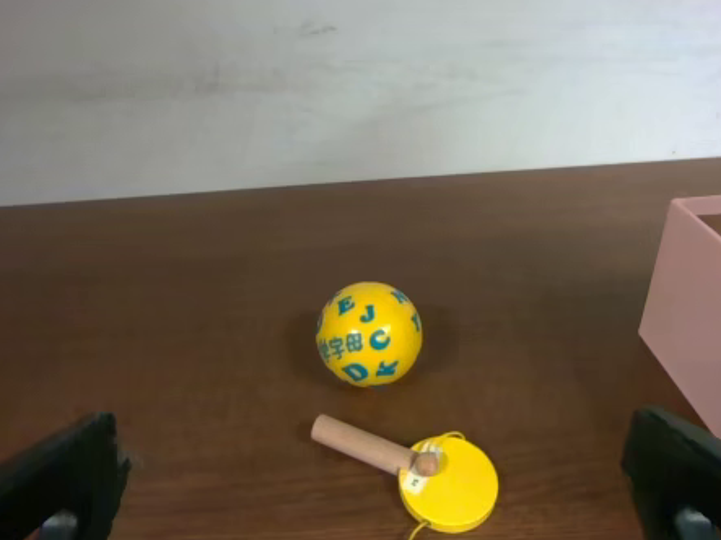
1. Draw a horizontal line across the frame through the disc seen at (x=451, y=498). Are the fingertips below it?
No.
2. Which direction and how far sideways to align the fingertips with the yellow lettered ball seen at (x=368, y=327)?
Looks like 0.5 cm left.
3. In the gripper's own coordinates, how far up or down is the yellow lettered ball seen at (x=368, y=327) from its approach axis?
Move the gripper 10.1 cm down.
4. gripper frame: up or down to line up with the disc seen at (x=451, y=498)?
Shift down.
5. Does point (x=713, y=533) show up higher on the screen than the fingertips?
No.
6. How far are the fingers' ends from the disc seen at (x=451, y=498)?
18.7 cm, roughly.
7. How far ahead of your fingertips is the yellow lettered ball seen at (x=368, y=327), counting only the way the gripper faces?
It's 18.1 cm.
